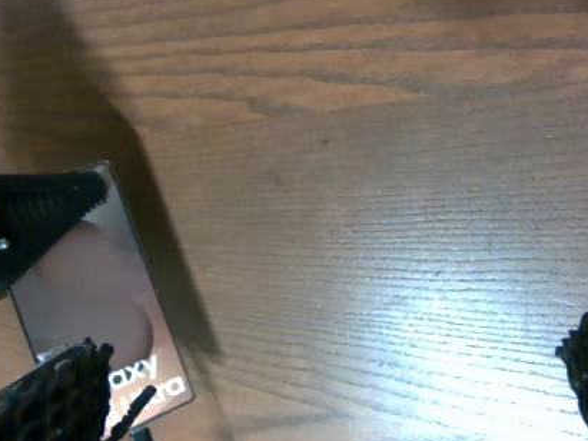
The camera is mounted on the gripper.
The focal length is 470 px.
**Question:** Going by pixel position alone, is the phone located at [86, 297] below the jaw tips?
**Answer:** no

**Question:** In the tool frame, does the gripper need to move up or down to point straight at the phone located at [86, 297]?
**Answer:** down

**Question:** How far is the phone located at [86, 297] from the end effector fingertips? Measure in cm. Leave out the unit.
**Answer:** 24.5

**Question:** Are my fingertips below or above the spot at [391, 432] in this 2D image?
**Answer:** above

